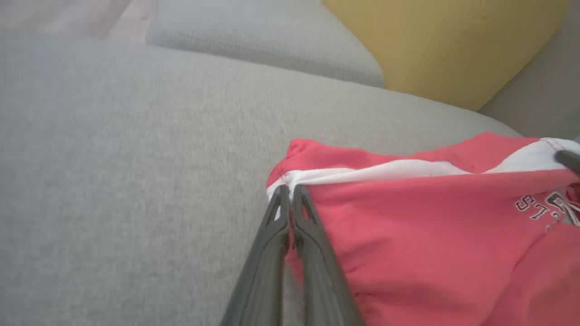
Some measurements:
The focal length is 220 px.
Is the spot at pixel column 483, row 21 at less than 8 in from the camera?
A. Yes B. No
B.
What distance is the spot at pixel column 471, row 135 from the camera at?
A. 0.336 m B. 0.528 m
A.
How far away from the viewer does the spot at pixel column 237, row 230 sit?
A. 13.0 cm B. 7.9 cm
A.
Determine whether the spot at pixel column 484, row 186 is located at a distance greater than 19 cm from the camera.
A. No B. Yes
A.
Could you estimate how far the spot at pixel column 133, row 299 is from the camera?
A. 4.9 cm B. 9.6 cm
B.
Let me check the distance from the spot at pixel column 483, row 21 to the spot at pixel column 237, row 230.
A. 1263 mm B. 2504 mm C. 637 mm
C.
